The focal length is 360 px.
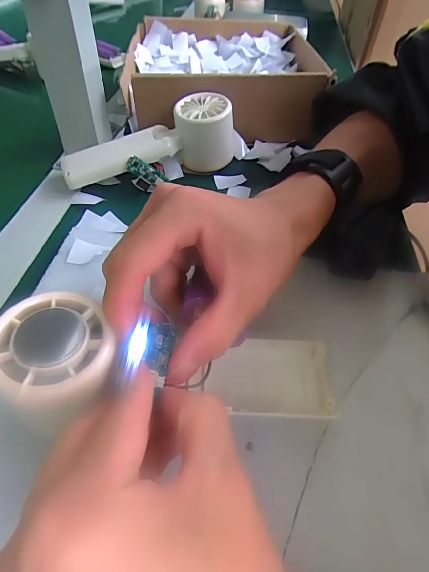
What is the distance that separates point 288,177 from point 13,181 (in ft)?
1.74

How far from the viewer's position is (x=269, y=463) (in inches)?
7.33

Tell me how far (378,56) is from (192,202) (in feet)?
2.03

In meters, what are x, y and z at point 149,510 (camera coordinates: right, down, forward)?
(-0.017, 0.059, 0.097)

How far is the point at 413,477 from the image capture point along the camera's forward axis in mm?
180

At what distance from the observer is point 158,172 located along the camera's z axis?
33.7 centimetres

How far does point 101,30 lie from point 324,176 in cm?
88.0

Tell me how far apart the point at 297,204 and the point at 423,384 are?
12.9 cm

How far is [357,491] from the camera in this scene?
7.00 inches

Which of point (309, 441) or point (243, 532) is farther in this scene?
point (309, 441)

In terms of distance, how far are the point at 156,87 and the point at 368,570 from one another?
1.284 ft

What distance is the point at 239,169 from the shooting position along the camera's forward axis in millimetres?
367

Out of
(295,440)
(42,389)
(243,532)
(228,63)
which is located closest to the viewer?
(243,532)

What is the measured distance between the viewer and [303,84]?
0.37 meters

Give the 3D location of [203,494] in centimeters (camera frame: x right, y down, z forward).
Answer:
(-0.3, 6.2, 10.8)

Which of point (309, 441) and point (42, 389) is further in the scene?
point (309, 441)

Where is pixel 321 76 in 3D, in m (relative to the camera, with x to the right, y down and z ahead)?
(0.107, -0.209, 0.362)

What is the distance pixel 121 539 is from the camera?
0.09 m

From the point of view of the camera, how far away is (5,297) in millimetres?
260

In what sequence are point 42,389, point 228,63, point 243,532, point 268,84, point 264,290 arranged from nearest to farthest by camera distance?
1. point 243,532
2. point 42,389
3. point 264,290
4. point 268,84
5. point 228,63

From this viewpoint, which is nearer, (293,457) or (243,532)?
(243,532)

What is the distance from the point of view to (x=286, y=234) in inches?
7.84

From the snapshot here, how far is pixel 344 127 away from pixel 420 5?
1.444ft
